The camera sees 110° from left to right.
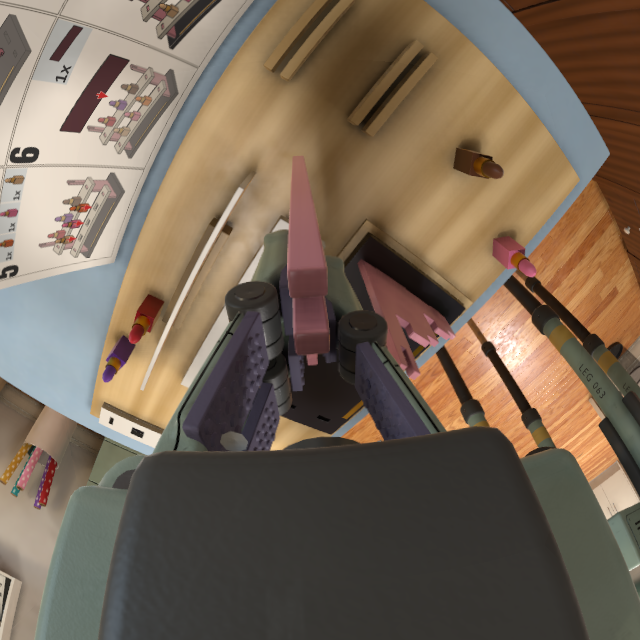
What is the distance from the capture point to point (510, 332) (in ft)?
5.01

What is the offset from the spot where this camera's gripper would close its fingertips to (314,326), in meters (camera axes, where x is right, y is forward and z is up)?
(0.004, -0.077, -0.011)

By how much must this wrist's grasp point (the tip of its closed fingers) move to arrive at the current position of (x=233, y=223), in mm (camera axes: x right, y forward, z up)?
(-73, 154, 77)

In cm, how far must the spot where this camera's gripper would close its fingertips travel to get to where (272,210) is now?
17.7

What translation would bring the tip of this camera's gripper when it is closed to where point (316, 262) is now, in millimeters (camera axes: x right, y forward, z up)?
(4, -83, -1)

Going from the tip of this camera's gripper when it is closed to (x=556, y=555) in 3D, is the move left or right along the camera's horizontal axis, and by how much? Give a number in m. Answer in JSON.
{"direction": "right", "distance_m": 0.020}

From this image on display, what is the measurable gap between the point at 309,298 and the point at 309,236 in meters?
0.01

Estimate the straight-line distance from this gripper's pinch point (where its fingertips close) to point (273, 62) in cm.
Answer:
19.3

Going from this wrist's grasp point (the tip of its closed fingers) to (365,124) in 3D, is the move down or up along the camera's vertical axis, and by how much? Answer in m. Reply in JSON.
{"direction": "up", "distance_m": 0.152}

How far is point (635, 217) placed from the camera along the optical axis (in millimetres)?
871

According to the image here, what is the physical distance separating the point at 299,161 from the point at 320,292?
117mm

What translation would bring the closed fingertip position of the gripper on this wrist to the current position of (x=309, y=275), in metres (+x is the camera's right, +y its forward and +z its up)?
(0.003, -0.083, -0.003)

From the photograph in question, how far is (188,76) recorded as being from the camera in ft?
0.67

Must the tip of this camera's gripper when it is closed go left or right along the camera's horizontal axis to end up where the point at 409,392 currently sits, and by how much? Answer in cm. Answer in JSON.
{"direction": "right", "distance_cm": 2.6}

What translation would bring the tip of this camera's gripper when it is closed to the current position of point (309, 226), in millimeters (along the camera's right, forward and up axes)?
(3, -69, 8)

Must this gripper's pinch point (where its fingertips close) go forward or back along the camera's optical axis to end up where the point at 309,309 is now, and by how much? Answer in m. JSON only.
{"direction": "back", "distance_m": 0.073}

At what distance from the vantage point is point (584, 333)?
2.168 ft

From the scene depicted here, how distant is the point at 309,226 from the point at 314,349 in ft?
0.08

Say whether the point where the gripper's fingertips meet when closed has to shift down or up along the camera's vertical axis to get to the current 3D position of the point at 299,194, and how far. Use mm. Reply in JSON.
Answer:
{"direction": "up", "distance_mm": 24}

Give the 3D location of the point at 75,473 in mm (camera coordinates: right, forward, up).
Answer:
(-1558, 1561, -978)
